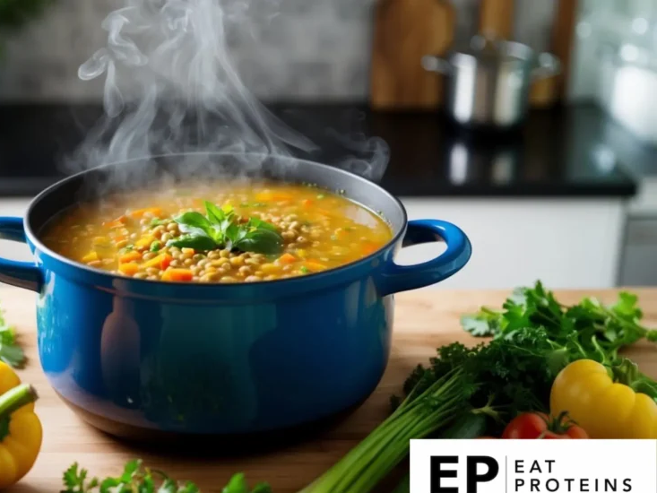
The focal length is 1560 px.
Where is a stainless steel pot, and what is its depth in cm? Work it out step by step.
Pixel: (491, 82)
Edges: (447, 89), (558, 69)
Size in the image = sqrt((558 - 447)^2 + (89 - 69)^2) = 113 px
True size: about 21.0 cm
Depth = focal length * true size / size in the image = 1560 * 21.0 / 113 = 289.9 cm
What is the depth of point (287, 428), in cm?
150.6
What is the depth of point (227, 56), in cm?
320.5
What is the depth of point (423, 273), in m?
1.53
